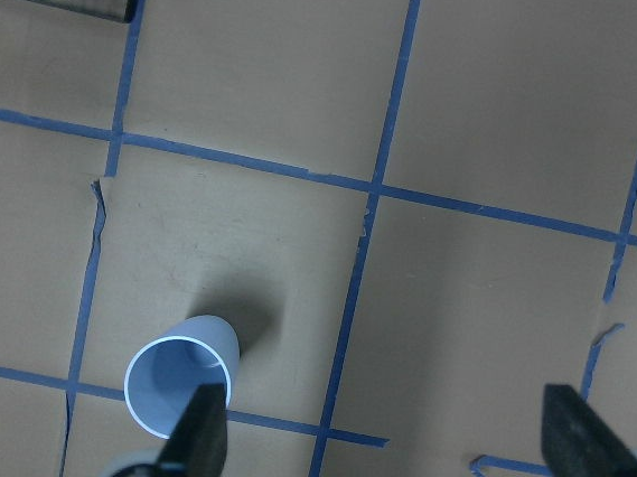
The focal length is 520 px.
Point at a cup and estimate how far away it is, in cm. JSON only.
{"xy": [156, 387], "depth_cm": 41.8}
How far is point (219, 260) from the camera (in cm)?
48.1
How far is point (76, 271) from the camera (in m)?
0.477
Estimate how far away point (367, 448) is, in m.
0.499
